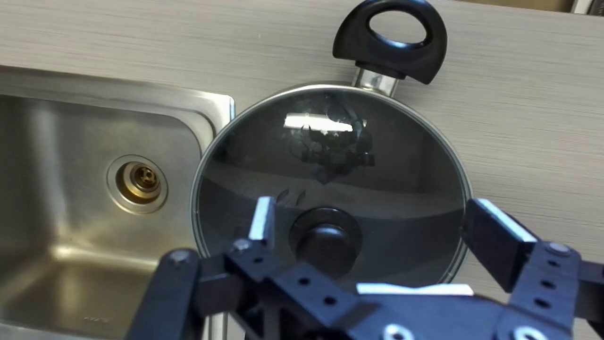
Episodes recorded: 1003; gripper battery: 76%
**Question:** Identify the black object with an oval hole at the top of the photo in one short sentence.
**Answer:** It is the handle of a pan.

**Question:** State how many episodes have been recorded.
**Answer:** 1003 episodes

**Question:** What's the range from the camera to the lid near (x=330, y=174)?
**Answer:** 0.319 meters.

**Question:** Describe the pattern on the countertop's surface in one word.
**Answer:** Streaked

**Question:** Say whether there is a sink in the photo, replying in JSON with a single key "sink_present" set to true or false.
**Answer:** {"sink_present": true}

